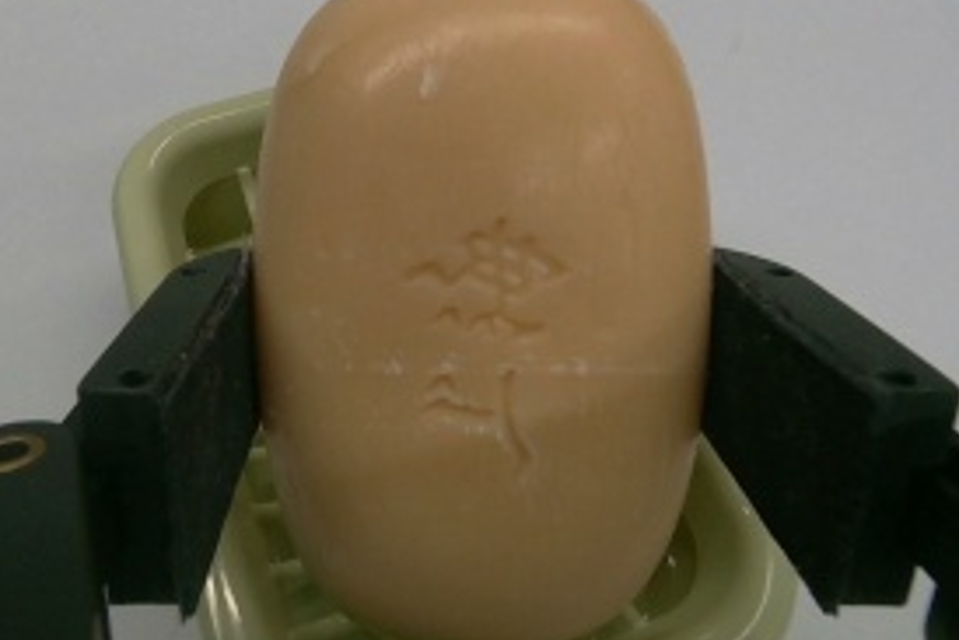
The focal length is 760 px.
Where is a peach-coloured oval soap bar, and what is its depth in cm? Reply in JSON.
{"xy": [484, 215], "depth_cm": 8.1}
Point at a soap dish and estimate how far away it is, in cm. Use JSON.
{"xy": [701, 627], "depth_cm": 10.4}
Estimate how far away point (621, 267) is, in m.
0.08
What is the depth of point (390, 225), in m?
0.08
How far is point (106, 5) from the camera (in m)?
0.21
